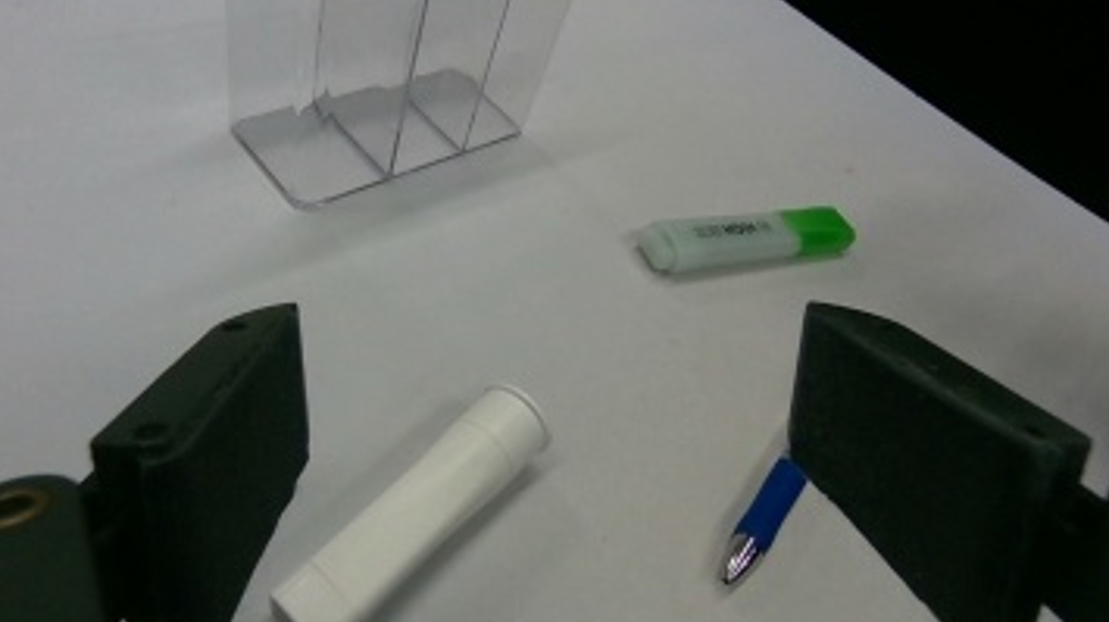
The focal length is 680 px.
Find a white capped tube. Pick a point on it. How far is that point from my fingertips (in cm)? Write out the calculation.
Where the fingertips would meet: pixel (554, 339), depth ≈ 11.4 cm
White capped tube: pixel (413, 520), depth ≈ 17.8 cm
Forward = object depth − fingertip depth = 17.8 − 11.4 = 6.4 cm
Right of the fingertips ≈ -3.1 cm
Down from the fingertips ≈ 5.2 cm
Straight-line distance = √(forward² + right² + down²) = √(6.4² + (-3.1)² + 5.2²) = 8.8 cm
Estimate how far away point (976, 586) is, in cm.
6.9
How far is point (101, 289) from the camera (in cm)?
22.0
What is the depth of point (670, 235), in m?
0.293
